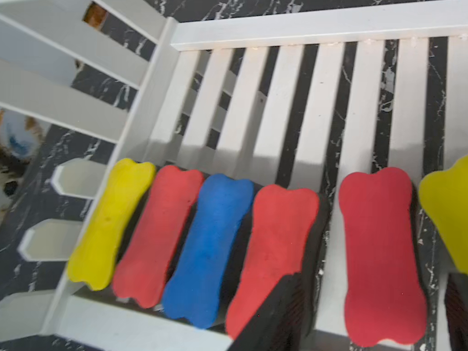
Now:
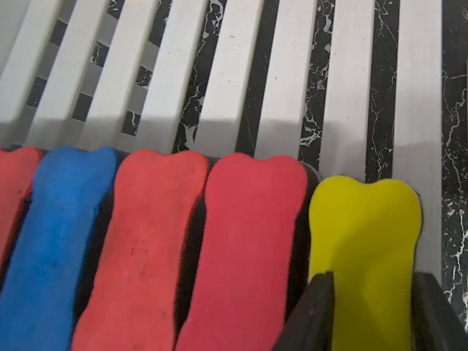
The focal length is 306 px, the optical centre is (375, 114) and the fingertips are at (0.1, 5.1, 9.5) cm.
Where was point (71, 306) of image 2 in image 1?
[218, 289]
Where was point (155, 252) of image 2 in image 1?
[282, 260]
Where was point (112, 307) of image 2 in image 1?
[253, 296]
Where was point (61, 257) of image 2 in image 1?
[213, 253]
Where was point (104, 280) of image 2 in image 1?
[247, 276]
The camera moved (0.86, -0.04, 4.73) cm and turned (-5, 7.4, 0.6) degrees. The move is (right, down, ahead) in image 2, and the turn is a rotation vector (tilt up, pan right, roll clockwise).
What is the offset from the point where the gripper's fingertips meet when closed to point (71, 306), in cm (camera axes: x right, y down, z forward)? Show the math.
Same point in image 1: (218, 289)
Lens distortion: small
With the camera's turn undone = (218, 289) rotated by (5, -7.4, -0.6) degrees = (175, 269)
Parallax in x = 175 - 71 = 104 px
Pixels from centre = 175 - 375 = -200 px
Depth = (focal length * move right - pixels from centre * move ahead) / parallax = (306 * 0.86 - (-200) * 4.73) / 104 = (263.16 - (-946)) / 104 = 1209.16 / 104 = 11.6 cm
Right of the camera ~ -11.5 cm
Down from the camera ~ 6.8 cm
From the fingertips = (right, down, depth) - fingertips = (-11.5, 6.8, 11.6) - (0.1, 5.1, 9.5) = (-11.6, 1.7, 2.1) cm
Between the fingers? no
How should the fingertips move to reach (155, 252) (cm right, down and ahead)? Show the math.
Same point in image 1: (282, 260)
Lens distortion: small
With the camera's turn undone = (282, 260) rotated by (5, -7.4, -0.6) degrees = (243, 236)
Parallax in x = 243 - 155 = 88 px
Pixels from centre = 243 - 375 = -132 px
Depth = (focal length * move right - pixels from centre * move ahead) / parallax = (306 * 0.86 - (-132) * 4.73) / 88 = (263.16 - (-624.36)) / 88 = 887.52 / 88 = 10.1 cm
Right of the camera ~ -7.2 cm
Down from the camera ~ 4.3 cm
From the fingertips = (right, down, depth) - fingertips = (-7.2, 4.3, 10.1) - (0.1, 5.1, 9.5) = (-7.3, -0.8, 0.6) cm
Between the fingers? no
